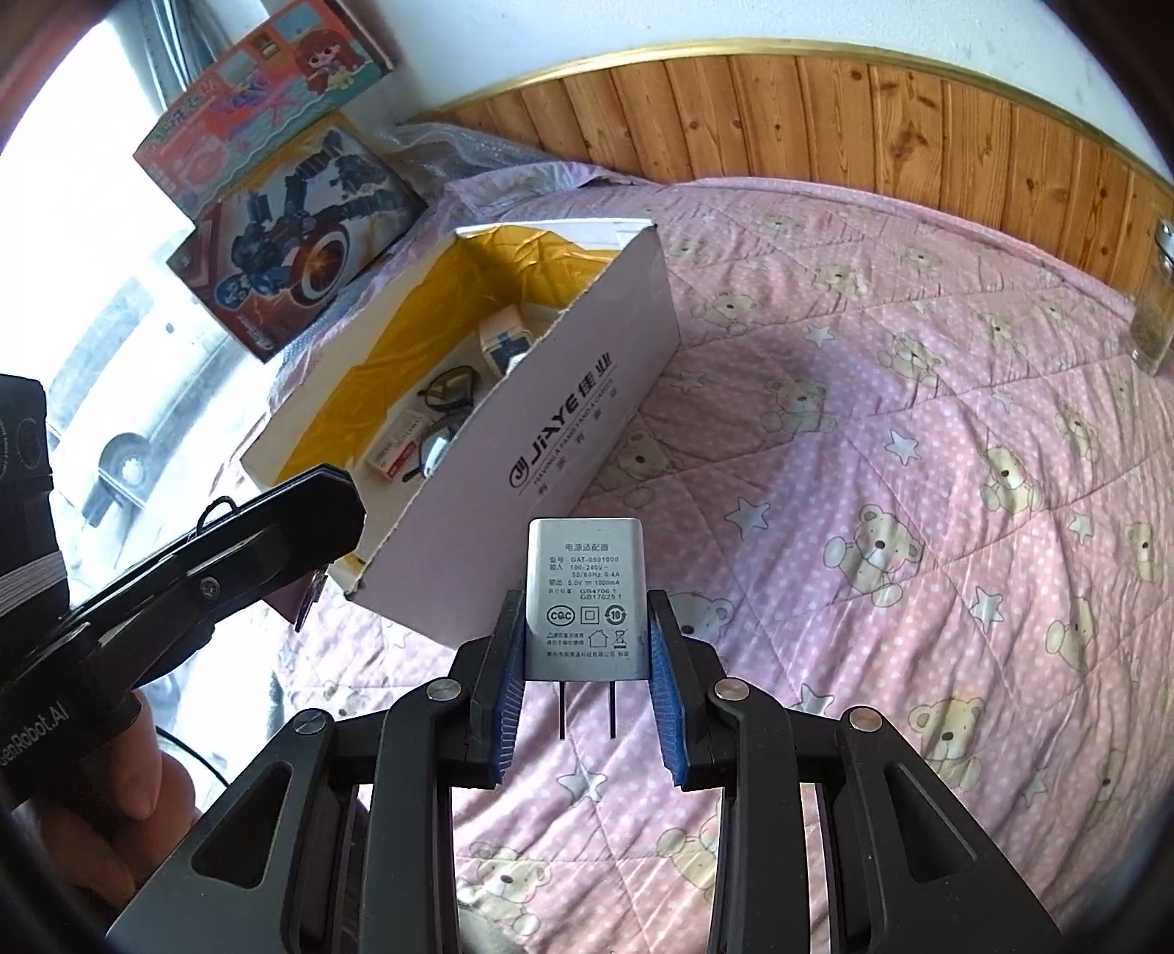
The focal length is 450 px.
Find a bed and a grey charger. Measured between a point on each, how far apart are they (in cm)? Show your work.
Bed: pixel (918, 456), depth ≈ 25.2 cm
Grey charger: pixel (585, 599), depth ≈ 10.8 cm
Difference across the image ≈ 23.9 cm
Depth difference = 25.2 − 10.8 = 14.4 cm
Distance = √(difference across the image² + depth difference²) = √(23.9² + 14.4²) = 27.9 cm
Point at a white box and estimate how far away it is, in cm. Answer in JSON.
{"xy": [580, 419], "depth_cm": 28.3}
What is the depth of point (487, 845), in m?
0.20
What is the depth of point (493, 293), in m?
0.46
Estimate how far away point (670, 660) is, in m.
0.09
